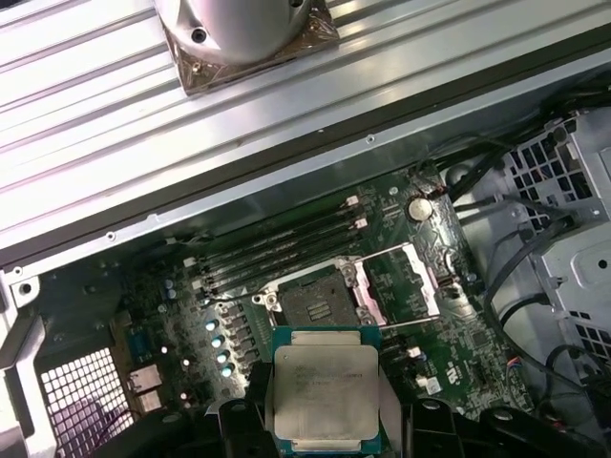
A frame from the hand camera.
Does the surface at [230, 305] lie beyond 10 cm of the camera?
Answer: Yes
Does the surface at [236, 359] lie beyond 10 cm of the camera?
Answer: Yes
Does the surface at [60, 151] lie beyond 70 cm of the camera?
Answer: No
